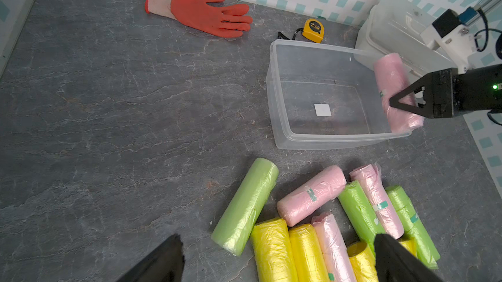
<question>With image rows numbered from the top starting at zero, is the row number of the green roll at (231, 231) smaller than that of the orange glove?</question>
<answer>no</answer>
<question>Which of the green roll or the orange glove could a straight wire from the camera reach using the shorter length?</question>
<answer>the green roll</answer>
